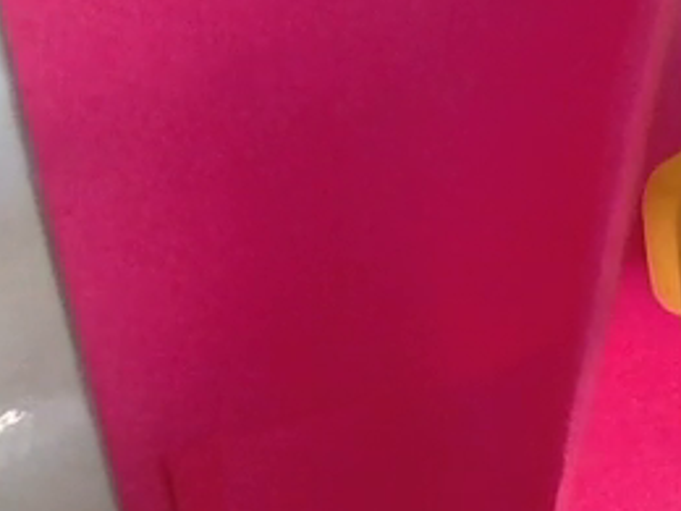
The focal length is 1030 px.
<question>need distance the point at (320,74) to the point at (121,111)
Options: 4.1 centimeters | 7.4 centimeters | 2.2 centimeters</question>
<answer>2.2 centimeters</answer>
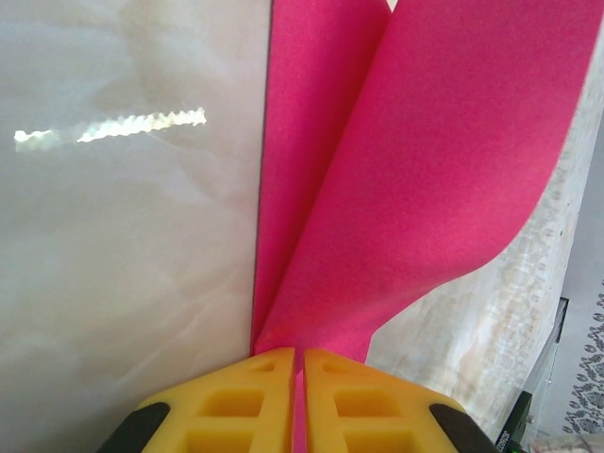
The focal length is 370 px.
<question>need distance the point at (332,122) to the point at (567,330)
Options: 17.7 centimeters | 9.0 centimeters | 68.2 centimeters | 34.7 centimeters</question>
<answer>68.2 centimeters</answer>
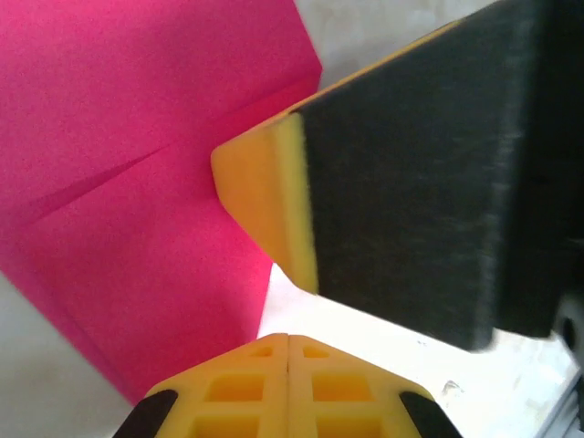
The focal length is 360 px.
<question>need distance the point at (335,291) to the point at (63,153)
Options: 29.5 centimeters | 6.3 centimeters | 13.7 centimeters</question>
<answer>6.3 centimeters</answer>
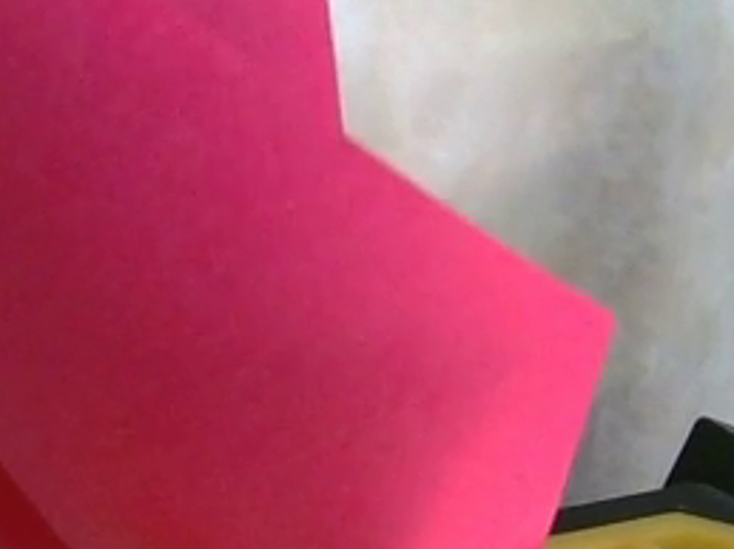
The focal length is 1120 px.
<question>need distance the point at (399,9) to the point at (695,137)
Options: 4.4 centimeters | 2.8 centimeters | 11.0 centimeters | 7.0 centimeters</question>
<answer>11.0 centimeters</answer>
